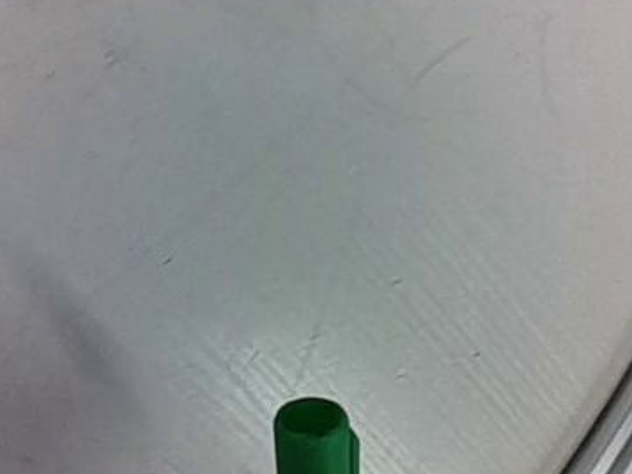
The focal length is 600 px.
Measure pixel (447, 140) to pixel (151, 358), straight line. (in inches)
Just about 5.6 inches.

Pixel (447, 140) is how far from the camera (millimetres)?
That's 241 millimetres.

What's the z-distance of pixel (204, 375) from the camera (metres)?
Looks like 0.196 metres.

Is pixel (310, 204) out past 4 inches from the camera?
Yes.

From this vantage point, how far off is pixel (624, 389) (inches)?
Roughly 9.9 inches.

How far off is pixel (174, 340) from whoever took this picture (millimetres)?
About 195 millimetres from the camera.

